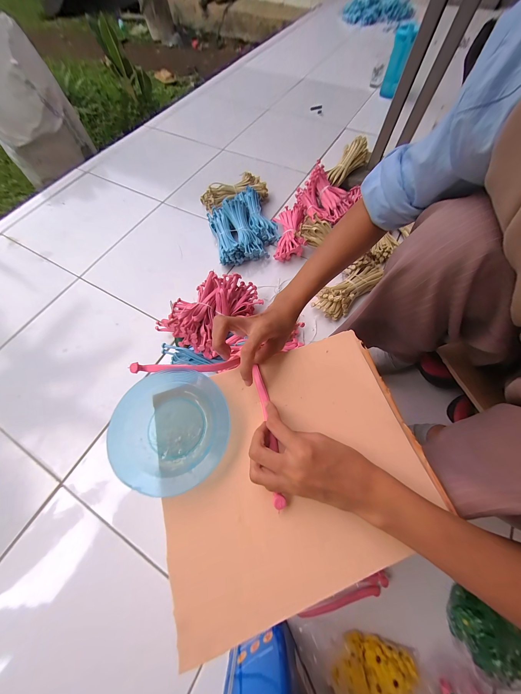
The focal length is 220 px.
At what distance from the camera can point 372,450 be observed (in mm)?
251

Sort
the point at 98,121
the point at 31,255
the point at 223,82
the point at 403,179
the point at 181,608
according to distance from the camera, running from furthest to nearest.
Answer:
the point at 98,121
the point at 223,82
the point at 31,255
the point at 403,179
the point at 181,608

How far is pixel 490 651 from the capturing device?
0.312 meters

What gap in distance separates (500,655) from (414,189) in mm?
626

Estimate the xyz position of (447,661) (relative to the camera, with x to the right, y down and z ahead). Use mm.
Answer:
(280, 473, 335)

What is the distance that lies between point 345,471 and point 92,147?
1.708 metres

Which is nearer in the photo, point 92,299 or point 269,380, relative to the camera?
point 269,380

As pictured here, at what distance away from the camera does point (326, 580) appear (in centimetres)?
21.0

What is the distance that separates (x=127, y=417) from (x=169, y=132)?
125.0 cm

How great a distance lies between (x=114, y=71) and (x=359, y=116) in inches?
58.28

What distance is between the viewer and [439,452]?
0.293 metres

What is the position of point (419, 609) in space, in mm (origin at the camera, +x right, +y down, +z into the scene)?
(280, 462, 392)

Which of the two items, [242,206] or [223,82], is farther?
[223,82]

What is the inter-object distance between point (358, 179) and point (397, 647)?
113.2cm

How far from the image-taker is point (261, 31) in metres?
1.718

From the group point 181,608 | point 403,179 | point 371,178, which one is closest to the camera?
point 181,608

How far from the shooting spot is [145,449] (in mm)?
252

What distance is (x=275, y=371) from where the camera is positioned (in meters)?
0.293

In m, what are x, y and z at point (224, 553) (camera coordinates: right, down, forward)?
(-0.035, 0.204, 0.220)

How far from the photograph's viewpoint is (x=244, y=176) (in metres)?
0.737

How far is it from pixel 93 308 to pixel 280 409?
72.7 centimetres

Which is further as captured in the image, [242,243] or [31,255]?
[31,255]

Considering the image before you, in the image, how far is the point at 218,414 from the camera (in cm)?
25.5
